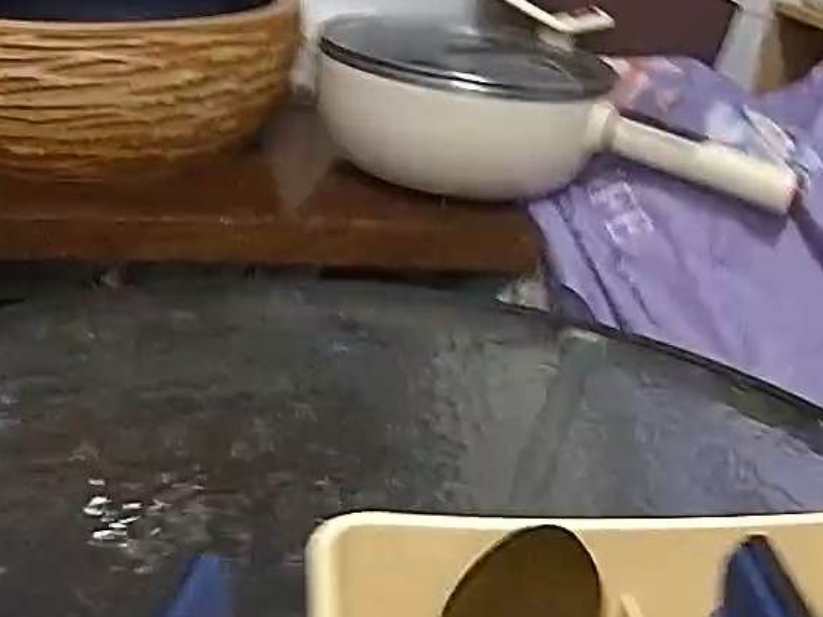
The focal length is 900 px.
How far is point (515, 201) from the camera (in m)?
0.81
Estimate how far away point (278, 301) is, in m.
0.59
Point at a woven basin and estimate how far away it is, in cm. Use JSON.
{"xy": [75, 74], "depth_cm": 63.9}
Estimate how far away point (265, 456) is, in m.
0.45
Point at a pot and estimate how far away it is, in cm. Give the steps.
Location: (434, 107)
Edges: (316, 89), (758, 157)
Span in the image = √((758 − 316)² + (157 − 89)²) = 447 px
Real span ≈ 39.3 cm
Depth = focal length × real span ÷ span in the image = 900 × 39.3 ÷ 447 = 79.1 cm
